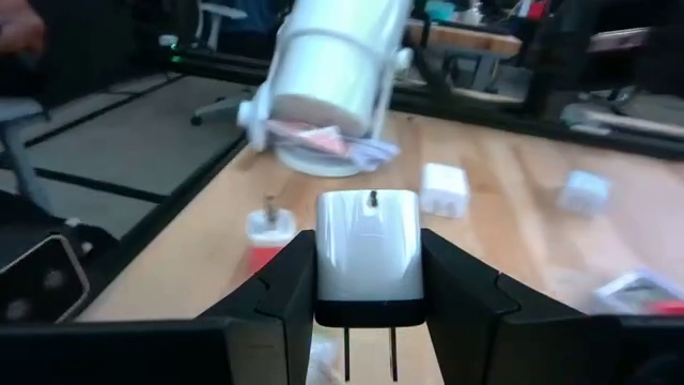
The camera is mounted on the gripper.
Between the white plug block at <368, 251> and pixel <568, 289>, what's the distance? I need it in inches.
About 9.0 in
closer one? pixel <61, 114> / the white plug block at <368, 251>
The white plug block at <368, 251>
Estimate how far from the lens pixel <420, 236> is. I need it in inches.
About 3.8 in
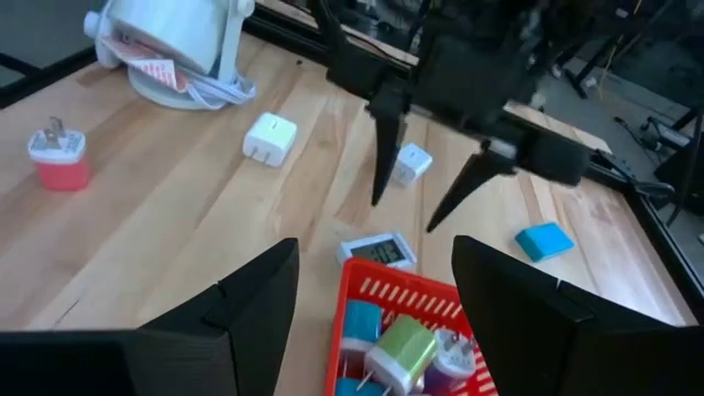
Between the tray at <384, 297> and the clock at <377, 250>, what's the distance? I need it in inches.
About 2.4 in
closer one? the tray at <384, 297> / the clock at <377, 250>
The tray
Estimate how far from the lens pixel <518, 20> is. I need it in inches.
About 7.6 in
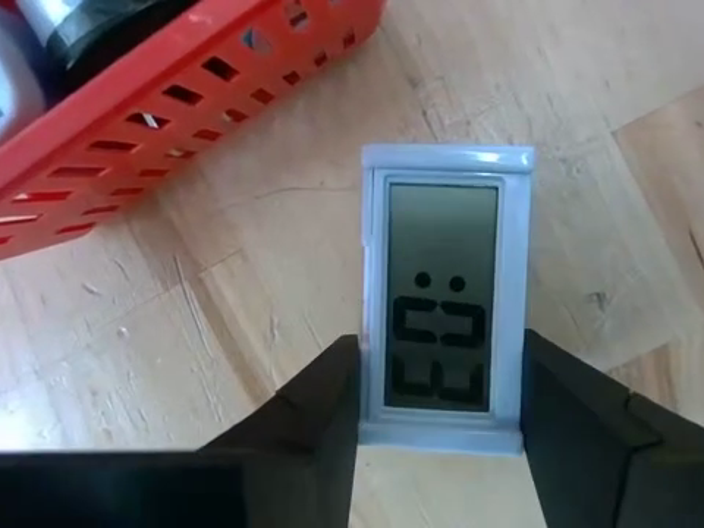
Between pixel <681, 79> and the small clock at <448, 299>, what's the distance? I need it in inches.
About 4.0 in
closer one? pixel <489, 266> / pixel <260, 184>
Pixel <489, 266>
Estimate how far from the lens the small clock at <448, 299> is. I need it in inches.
About 3.3 in
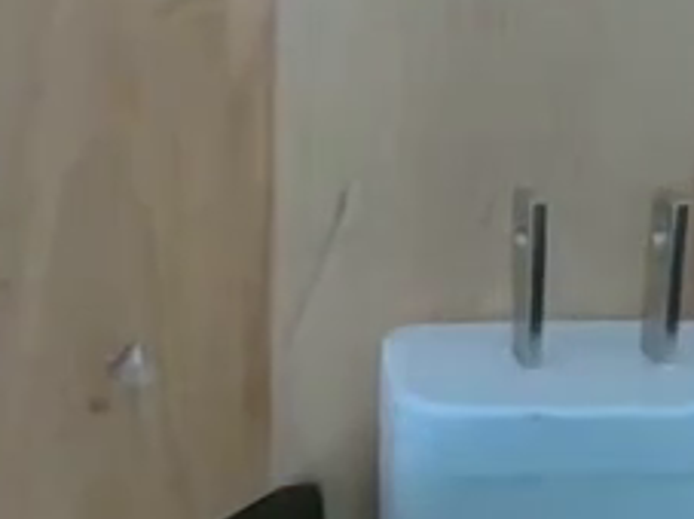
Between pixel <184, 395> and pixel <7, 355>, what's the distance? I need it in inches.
About 0.7 in
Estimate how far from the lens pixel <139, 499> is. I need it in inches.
About 4.0 in
